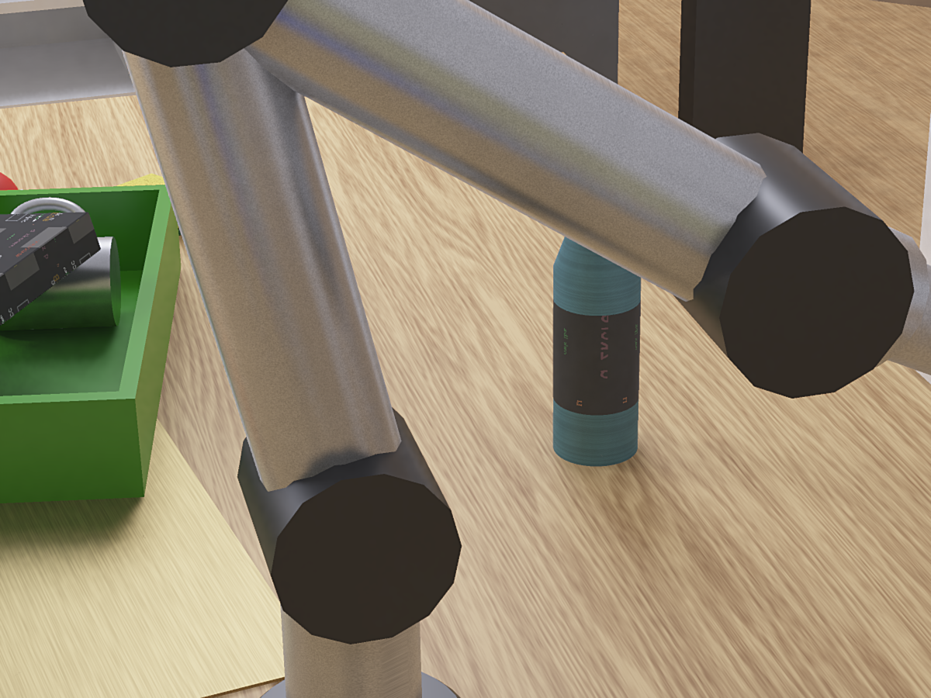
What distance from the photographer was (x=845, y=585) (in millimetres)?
1314

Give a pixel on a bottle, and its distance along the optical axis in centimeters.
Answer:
(595, 357), 142.3 centimeters

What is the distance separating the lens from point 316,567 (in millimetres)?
1023

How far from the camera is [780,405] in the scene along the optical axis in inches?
60.57

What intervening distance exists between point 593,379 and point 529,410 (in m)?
0.12

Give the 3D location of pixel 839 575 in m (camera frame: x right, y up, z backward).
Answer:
(0.236, -0.143, -1.324)

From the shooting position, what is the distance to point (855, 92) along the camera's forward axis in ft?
13.57

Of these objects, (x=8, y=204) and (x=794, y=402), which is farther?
(x=8, y=204)

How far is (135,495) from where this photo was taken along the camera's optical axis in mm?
1425

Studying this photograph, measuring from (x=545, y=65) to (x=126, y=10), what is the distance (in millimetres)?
190

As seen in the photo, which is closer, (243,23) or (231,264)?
(243,23)

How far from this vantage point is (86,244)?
1.56 m

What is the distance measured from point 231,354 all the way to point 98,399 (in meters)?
0.41

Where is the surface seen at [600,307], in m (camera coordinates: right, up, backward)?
(0.090, 0.028, -1.407)

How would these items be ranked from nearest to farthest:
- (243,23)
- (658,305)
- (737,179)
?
(243,23) < (737,179) < (658,305)

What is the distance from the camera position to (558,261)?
141.8cm

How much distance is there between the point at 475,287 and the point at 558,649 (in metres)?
0.54

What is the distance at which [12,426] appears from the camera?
55.00 inches
